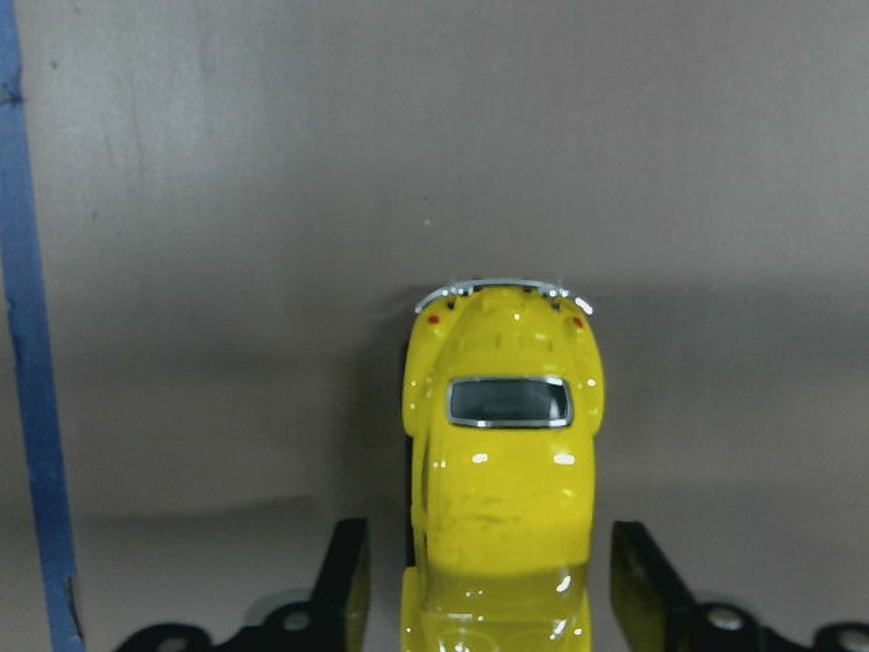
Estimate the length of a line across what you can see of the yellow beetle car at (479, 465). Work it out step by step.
Real span ≈ 4.0 cm
Opposite edges: (412, 465), (594, 465)
Span in pixels = 594 - 412 = 182 px
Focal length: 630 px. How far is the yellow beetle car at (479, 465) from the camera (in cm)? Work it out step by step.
Distance = focal length × real span / span in pixels = 630 × 4.0 / 182 = 13.8 cm
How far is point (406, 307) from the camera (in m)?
0.180
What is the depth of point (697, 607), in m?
0.113
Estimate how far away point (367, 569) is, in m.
0.153
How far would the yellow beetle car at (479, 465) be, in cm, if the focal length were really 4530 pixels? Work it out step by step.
Distance = focal length × real span / span in pixels = 4530 × 4.0 / 182 = 99.6 cm
